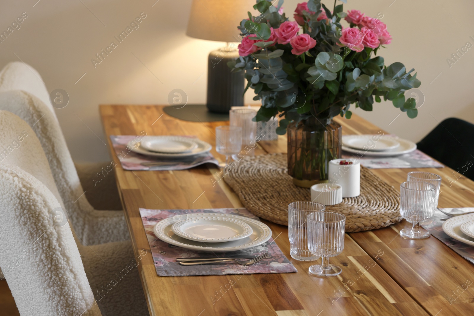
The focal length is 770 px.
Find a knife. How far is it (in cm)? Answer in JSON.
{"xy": [211, 258], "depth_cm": 168.9}
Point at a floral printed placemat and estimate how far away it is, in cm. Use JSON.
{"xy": [175, 252], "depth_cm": 171.2}
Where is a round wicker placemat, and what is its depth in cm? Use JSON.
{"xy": [280, 192], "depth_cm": 211.0}
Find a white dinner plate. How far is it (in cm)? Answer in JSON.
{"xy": [224, 247], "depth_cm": 171.8}
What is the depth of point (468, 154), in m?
2.65
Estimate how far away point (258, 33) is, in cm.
194.5
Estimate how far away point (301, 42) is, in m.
1.92
